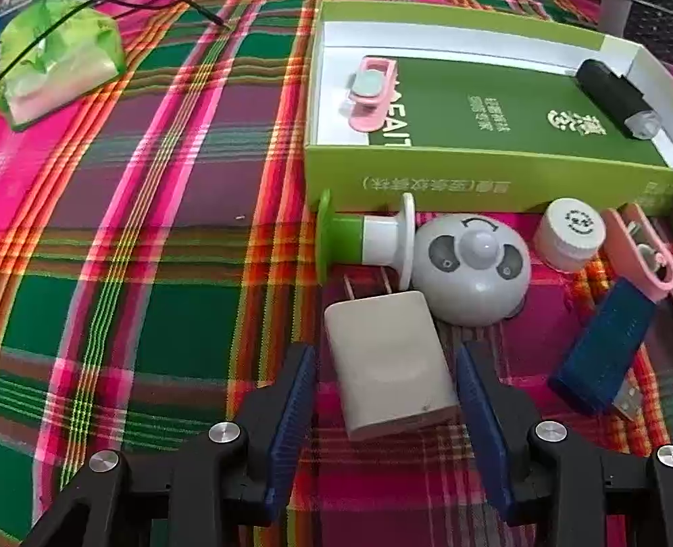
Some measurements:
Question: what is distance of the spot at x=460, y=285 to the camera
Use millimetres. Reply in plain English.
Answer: The range from the camera to the spot at x=460, y=285 is 132 mm.

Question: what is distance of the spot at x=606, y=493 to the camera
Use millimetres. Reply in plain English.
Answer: The range from the camera to the spot at x=606, y=493 is 59 mm.

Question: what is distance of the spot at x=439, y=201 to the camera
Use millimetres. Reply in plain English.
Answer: The range from the camera to the spot at x=439, y=201 is 160 mm.

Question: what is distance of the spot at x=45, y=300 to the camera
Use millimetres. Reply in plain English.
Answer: The range from the camera to the spot at x=45, y=300 is 148 mm.

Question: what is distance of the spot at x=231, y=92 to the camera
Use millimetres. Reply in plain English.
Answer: The range from the camera to the spot at x=231, y=92 is 217 mm.

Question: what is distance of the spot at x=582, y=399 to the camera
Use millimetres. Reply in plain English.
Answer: The range from the camera to the spot at x=582, y=399 is 114 mm.

